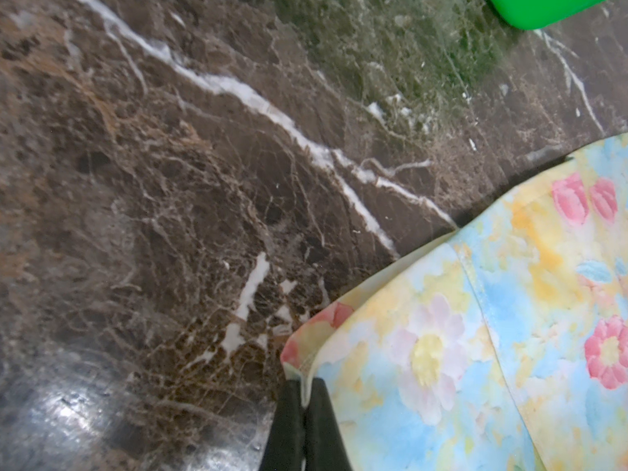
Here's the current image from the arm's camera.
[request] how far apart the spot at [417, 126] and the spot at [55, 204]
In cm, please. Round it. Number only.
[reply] 16
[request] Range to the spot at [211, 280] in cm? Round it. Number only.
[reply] 11
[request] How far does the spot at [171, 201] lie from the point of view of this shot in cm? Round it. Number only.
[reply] 10
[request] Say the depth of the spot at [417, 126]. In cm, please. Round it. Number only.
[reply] 15
